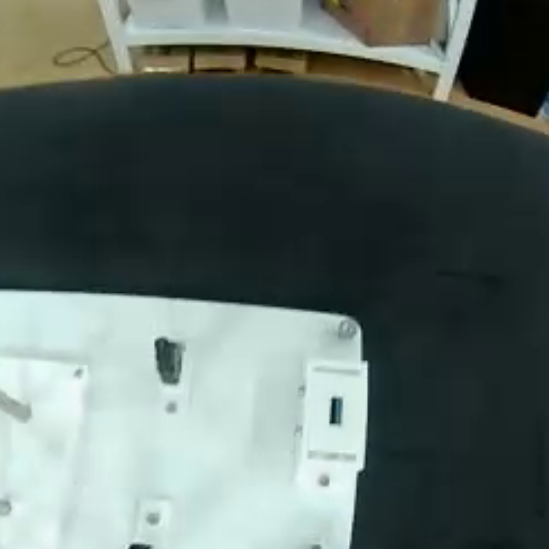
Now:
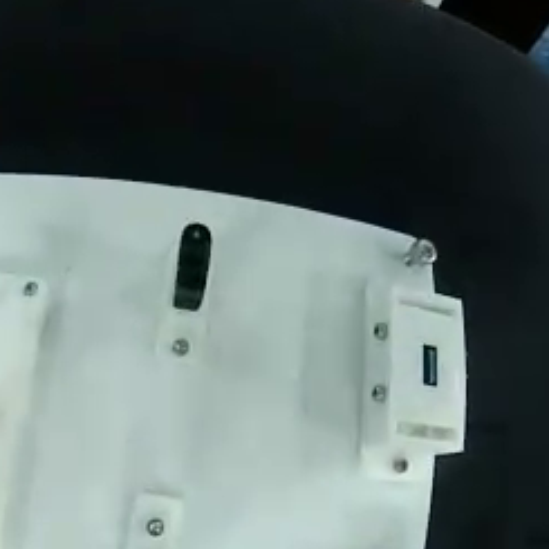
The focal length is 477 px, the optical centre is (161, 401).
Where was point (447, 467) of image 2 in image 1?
[368, 483]
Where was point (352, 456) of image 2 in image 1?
[290, 475]
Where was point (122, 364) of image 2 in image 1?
[136, 418]
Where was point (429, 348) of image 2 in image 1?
[336, 399]
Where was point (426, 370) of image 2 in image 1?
[333, 415]
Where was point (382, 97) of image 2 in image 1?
[337, 199]
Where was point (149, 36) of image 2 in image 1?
[158, 172]
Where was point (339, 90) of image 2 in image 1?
[301, 200]
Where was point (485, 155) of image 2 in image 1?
[427, 231]
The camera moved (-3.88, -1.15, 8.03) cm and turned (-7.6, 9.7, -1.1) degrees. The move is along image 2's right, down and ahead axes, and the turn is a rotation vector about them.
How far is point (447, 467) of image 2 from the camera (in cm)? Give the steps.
In image 1: (368, 483)
Lens distortion: too large to triangulate
Depth by eye ≈ 14.9 cm
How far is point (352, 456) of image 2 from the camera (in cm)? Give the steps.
In image 1: (290, 475)
Lens distortion: too large to triangulate
Depth by eye ≈ 14.1 cm
